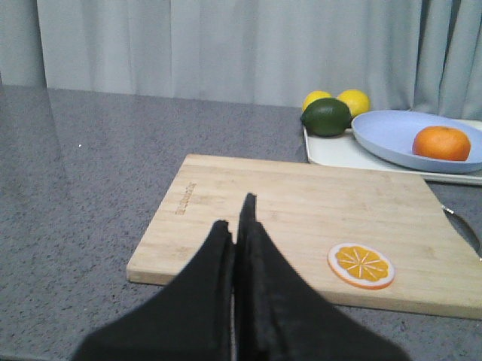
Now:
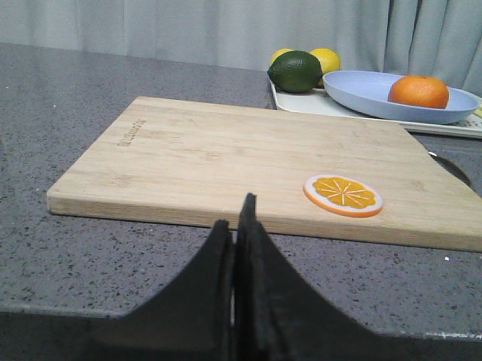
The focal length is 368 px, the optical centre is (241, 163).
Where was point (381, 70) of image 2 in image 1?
[411, 104]
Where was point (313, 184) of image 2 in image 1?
[336, 255]
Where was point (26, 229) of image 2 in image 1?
[113, 296]
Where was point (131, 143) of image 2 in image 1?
[185, 210]
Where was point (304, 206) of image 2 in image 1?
[327, 278]
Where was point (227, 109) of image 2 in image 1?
[264, 166]
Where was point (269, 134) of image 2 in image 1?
[300, 194]
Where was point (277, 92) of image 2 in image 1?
[309, 137]
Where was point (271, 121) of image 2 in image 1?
[302, 178]
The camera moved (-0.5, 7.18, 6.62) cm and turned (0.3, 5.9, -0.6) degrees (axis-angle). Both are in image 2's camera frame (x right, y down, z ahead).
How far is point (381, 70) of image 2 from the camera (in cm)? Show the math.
Match in image 1: (411, 104)
Lens distortion: small
Without the rotation = (411, 104) rotated by (-0.3, -5.9, 0.6) degrees = (367, 110)
Shift in y = 110 - 70 = 40 px
Pixels from centre = 110 - 163 = -53 px
Depth = (focal length × move down - pixels from centre × move ahead) / shift = (368 × 7.18 - (-53) × 6.62) / 40 = (2642.24 - (-350.86)) / 40 = 2993.1 / 40 = 74.8 cm
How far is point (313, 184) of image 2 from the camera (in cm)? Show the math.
Match in image 1: (336, 255)
Lens distortion: small
Without the rotation = (336, 255) rotated by (-0.3, -5.9, 0.6) degrees = (296, 256)
Shift in y = 256 - 184 = 72 px
Pixels from centre = 256 - 163 = 93 px
Depth = (focal length × move down - pixels from centre × move ahead) / shift = (368 × 7.18 - 93 × 6.62) / 72 = (2642.24 - 615.66) / 72 = 2026.58 / 72 = 28.1 cm
